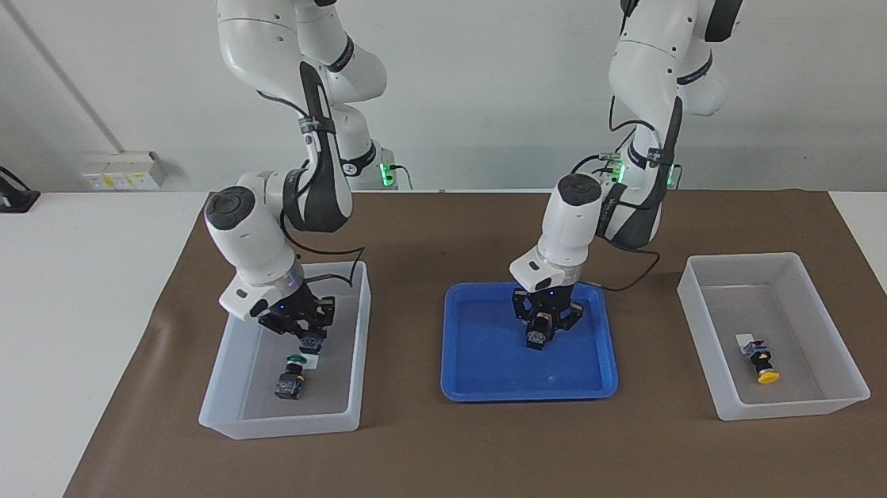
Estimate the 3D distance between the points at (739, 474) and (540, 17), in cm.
137.0
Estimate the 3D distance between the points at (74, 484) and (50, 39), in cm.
144.8
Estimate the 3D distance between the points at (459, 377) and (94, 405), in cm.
66.6
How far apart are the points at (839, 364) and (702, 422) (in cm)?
27.7
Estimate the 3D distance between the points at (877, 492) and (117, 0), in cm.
221.5
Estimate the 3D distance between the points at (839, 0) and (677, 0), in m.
1.177
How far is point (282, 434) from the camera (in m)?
0.864
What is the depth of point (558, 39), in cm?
156.7
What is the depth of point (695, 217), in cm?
119.9
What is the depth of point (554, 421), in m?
0.896
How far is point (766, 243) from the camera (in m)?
1.159
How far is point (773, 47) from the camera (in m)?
1.624
